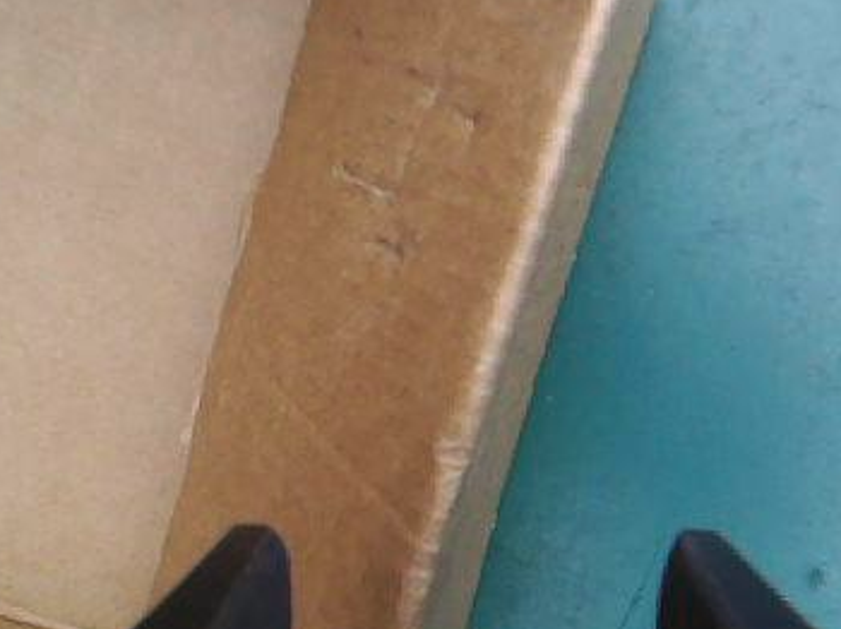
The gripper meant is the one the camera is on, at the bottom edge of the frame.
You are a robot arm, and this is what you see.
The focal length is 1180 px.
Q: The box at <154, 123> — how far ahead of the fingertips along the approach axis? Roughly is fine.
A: 0.16 meters.
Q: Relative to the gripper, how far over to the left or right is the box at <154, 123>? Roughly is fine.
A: 0.07 meters to the left.
